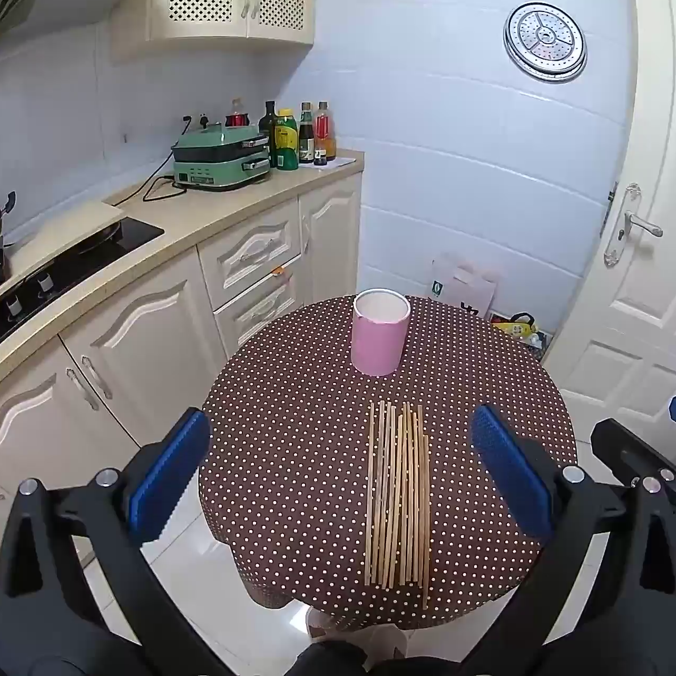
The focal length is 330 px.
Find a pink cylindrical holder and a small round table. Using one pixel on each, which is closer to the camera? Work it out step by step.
Pink cylindrical holder: at (380, 332), depth ≈ 42.6 cm
Small round table: at (287, 466), depth ≈ 36.6 cm
Compare the depths: 36.6 < 42.6
Closer: small round table
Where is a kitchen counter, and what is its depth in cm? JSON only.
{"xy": [171, 239], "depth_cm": 65.6}
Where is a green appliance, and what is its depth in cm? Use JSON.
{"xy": [221, 157], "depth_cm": 83.4}
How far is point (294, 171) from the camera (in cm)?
107.6
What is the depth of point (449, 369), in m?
0.49
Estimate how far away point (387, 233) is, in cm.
133.8
